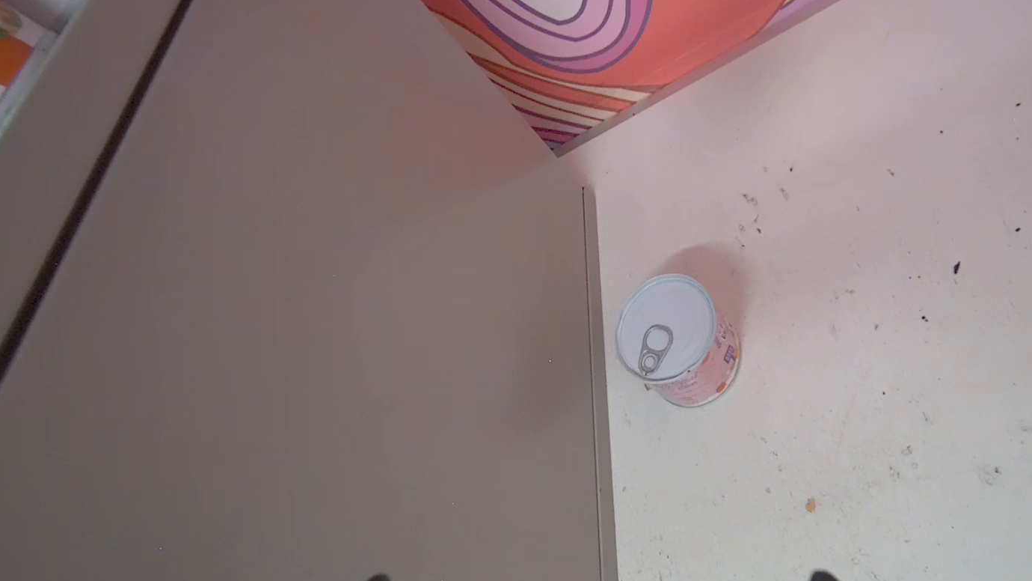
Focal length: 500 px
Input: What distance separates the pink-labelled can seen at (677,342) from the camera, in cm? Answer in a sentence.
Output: It's roughly 33.7 cm from the lens.
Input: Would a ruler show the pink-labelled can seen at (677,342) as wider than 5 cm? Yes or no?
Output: yes
